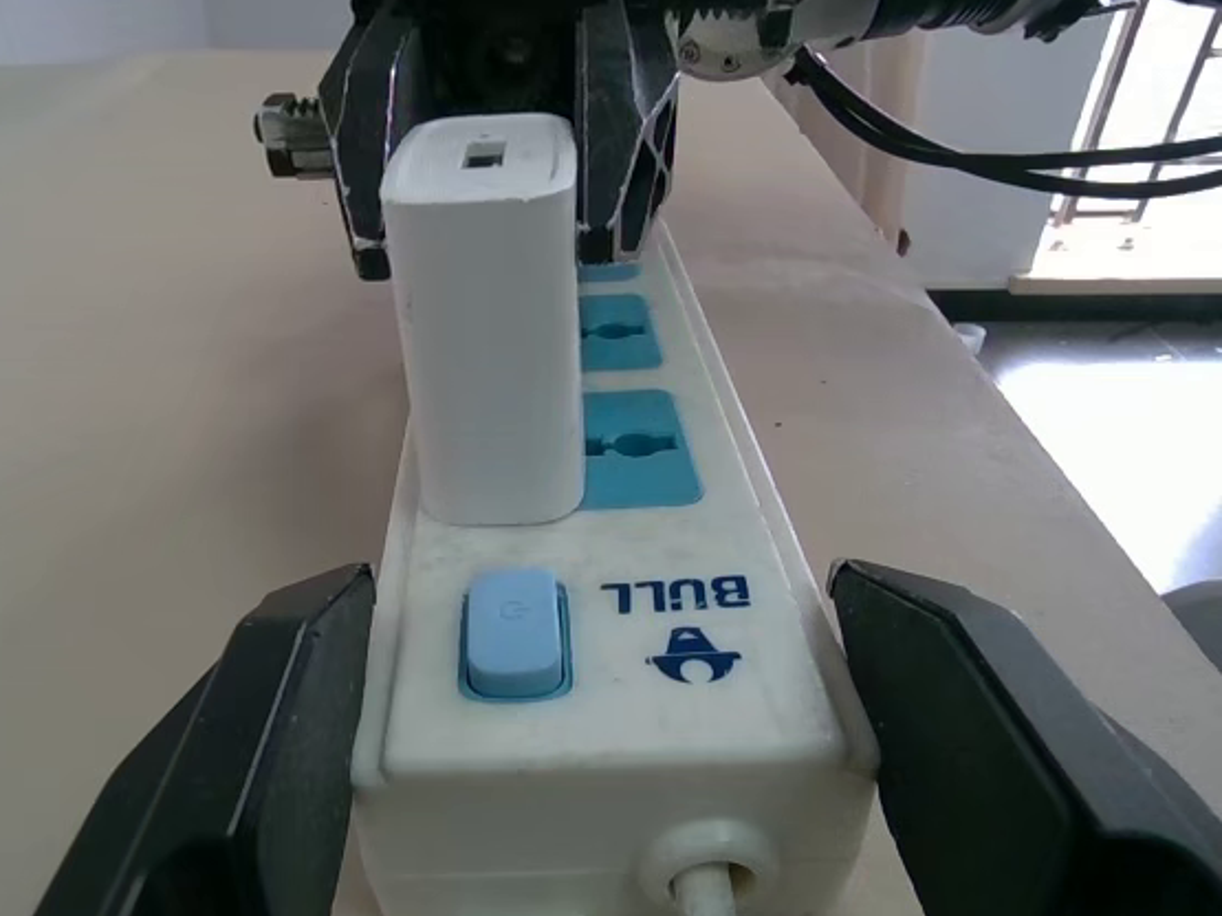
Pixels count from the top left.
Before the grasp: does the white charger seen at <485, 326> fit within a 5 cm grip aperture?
Yes
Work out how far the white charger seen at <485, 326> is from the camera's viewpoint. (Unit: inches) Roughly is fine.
4 in
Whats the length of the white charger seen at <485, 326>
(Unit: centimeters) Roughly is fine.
6 cm
